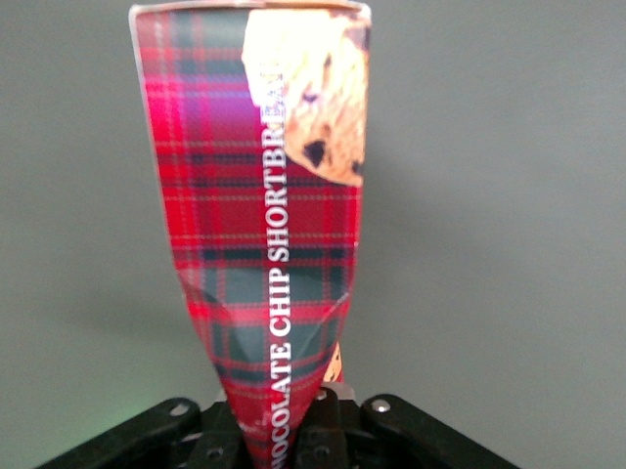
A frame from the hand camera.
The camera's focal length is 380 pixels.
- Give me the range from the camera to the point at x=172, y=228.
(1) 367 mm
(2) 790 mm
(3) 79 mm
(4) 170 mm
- (3) 79 mm
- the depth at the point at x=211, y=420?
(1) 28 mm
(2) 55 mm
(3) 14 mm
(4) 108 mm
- (4) 108 mm
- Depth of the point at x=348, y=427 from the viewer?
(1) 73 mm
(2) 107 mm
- (2) 107 mm
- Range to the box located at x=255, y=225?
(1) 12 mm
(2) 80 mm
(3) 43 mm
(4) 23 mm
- (2) 80 mm
